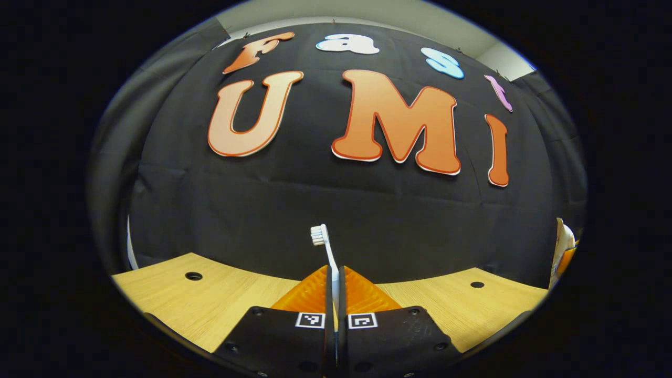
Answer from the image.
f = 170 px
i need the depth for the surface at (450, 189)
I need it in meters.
approx. 0.421 meters

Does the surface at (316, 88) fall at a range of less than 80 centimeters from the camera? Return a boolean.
true

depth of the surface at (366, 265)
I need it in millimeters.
approx. 437 millimeters

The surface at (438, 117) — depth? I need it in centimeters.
approx. 39.0 centimeters

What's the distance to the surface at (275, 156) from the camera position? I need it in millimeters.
approx. 404 millimeters

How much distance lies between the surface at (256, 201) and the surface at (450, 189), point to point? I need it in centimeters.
approx. 56.2 centimeters

